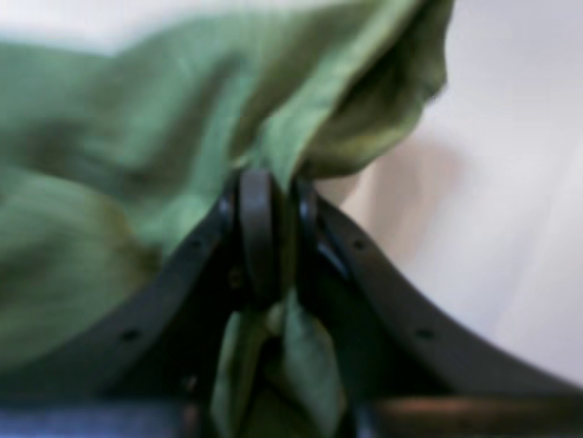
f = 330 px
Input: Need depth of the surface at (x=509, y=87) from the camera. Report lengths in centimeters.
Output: 19.1
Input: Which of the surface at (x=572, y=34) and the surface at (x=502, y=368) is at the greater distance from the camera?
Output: surface at (x=572, y=34)
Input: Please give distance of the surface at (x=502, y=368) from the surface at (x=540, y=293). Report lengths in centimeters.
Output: 15.7
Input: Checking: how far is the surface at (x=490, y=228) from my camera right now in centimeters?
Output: 17.8
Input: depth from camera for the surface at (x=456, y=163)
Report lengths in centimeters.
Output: 18.1
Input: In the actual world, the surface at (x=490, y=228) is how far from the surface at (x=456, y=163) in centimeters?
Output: 3.8
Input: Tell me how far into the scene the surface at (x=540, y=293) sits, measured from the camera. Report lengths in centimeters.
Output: 17.6
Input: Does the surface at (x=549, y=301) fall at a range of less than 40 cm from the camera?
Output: Yes
